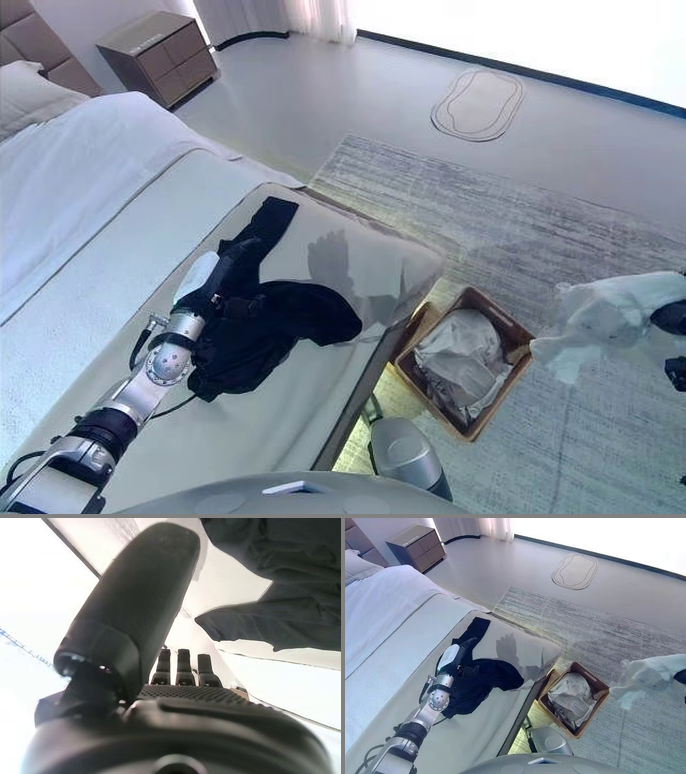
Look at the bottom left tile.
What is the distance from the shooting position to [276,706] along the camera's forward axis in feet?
2.291

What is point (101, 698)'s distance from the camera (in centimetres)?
5.1

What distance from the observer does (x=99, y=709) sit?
0.167ft
